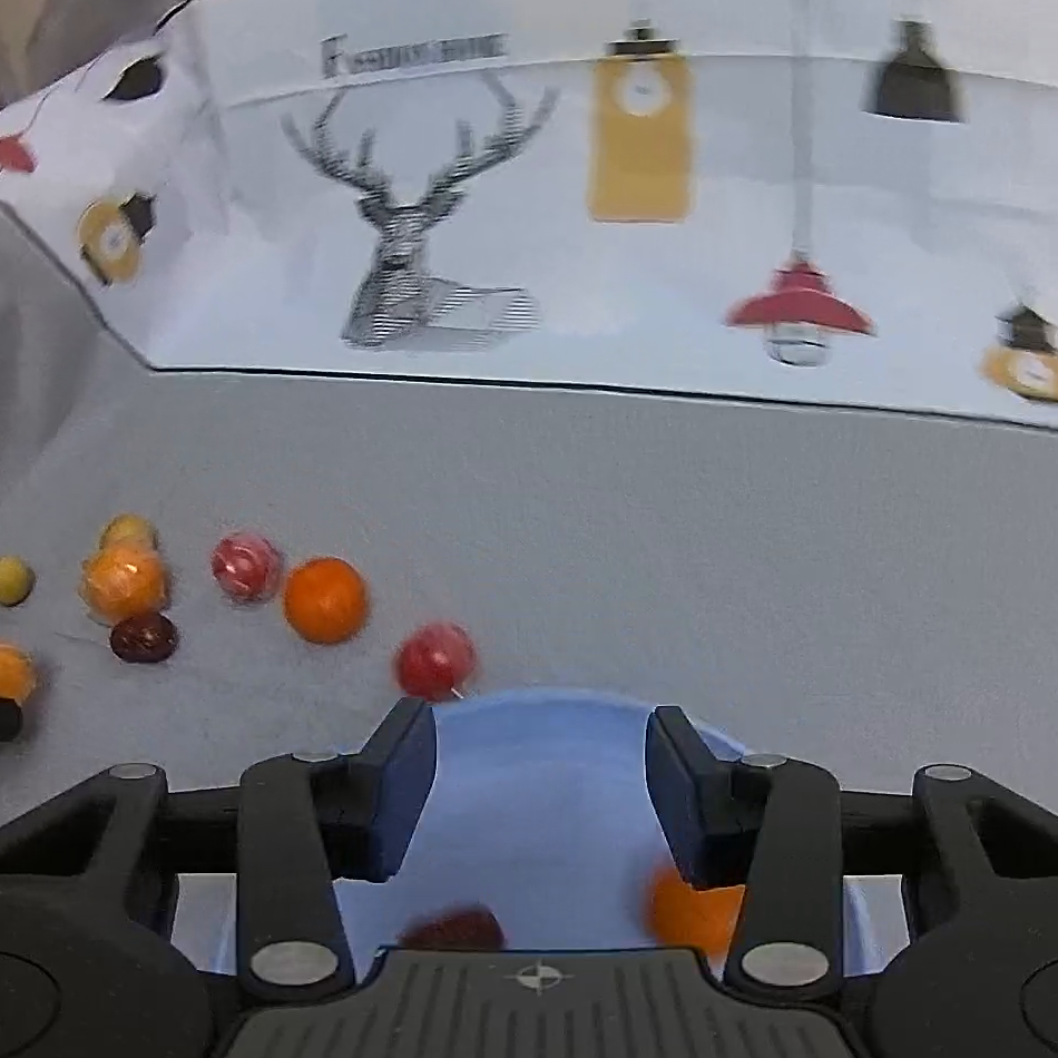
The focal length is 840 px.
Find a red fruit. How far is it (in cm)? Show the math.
Location: (434, 657)
Endpoints: (404, 693), (466, 631)
Size in the image = sqrt((466 - 404)^2 + (693 - 631)^2) = 88 px
Actual size ≈ 3.4 cm
Depth = focal length * actual size / size in the image = 840 * 3.4 / 88 = 32.5 cm
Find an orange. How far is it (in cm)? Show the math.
Location: (323, 597)
Endpoints: (325, 558), (325, 644)
Size in the image = 644 - 558 = 86 px
Actual size ≈ 3.6 cm
Depth = focal length * actual size / size in the image = 840 * 3.6 / 86 = 35.2 cm
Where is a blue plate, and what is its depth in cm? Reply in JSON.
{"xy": [539, 829], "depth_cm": 27.3}
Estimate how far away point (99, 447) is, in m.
0.465
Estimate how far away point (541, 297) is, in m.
0.492
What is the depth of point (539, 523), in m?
0.382
